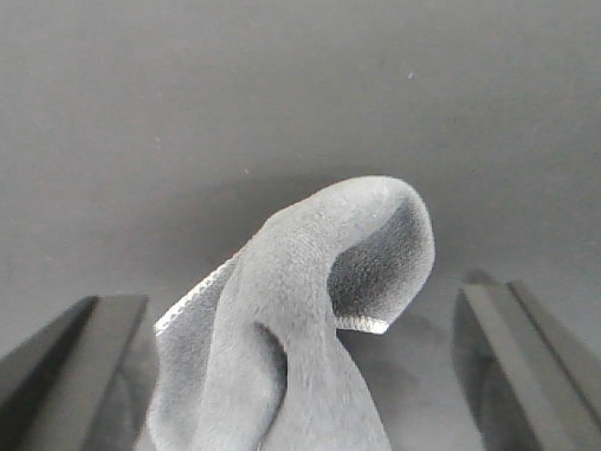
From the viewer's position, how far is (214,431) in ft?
0.720

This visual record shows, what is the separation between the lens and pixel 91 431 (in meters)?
0.080

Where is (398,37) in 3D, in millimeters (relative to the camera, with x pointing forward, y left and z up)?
(320, -55, 105)

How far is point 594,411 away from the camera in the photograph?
0.259ft

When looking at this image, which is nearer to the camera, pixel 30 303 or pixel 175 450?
pixel 175 450

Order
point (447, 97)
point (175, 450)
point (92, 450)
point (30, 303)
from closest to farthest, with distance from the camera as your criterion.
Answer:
point (92, 450), point (175, 450), point (30, 303), point (447, 97)

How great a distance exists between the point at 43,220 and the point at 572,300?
262mm

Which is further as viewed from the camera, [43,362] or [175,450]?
[175,450]

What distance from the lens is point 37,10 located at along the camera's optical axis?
0.322 metres

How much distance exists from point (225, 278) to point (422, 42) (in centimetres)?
17.1

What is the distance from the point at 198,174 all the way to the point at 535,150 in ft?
0.577

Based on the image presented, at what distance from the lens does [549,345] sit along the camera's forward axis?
0.093 m

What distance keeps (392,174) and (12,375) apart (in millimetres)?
238

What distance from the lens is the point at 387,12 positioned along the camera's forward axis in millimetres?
324

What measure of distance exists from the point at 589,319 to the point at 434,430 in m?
0.092

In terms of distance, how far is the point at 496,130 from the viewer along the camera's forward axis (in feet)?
1.006

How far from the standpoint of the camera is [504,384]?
0.088m

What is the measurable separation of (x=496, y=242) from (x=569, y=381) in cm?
21.7

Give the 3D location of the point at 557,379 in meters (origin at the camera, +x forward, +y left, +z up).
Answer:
(0.086, -0.037, -0.022)

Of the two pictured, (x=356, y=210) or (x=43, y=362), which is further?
(x=356, y=210)

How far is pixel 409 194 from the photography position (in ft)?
0.821

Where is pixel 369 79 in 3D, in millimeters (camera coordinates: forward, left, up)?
(314, -38, 80)

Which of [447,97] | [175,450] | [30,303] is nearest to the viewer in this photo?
[175,450]
